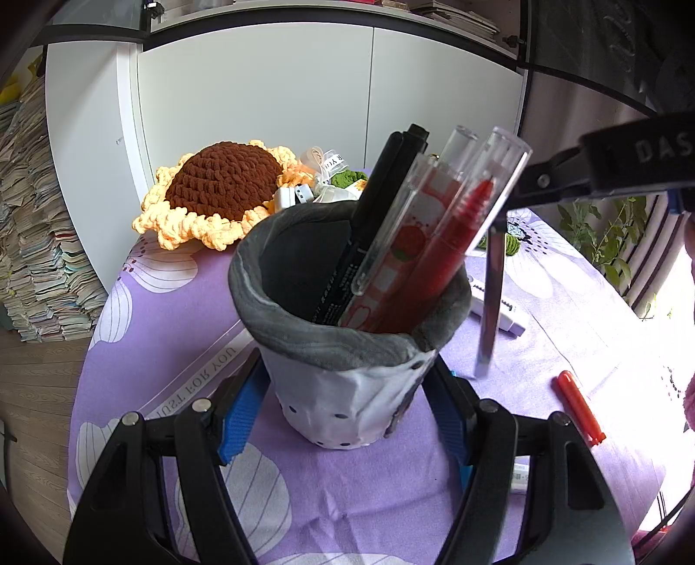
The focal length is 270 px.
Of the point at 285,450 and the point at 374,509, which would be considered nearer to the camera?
the point at 374,509

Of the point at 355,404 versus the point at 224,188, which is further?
the point at 224,188

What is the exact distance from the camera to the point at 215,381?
0.14 metres

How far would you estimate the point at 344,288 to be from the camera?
88mm

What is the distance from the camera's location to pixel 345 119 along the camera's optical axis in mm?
536

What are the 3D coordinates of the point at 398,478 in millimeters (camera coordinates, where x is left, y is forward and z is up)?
(-25, 107, -98)

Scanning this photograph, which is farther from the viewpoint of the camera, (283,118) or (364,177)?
(283,118)

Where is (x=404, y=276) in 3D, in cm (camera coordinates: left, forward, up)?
(-1.4, 6.8, 0.2)

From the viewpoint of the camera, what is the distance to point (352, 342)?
5.4cm

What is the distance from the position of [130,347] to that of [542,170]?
276 mm

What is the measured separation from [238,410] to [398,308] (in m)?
0.06

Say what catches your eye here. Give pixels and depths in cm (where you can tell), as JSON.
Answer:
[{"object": "grey fabric pen holder", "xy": [347, 330], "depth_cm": 5.5}, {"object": "tweezers", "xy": [490, 304]}, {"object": "black marker", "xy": [382, 209]}, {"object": "red pen cap", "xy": [579, 413]}]

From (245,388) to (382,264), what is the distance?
6.5cm

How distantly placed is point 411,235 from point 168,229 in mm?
215

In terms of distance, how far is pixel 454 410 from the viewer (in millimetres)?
75

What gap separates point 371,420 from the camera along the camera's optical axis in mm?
87

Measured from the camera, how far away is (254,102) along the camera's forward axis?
0.45 m

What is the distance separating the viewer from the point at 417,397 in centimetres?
14.4
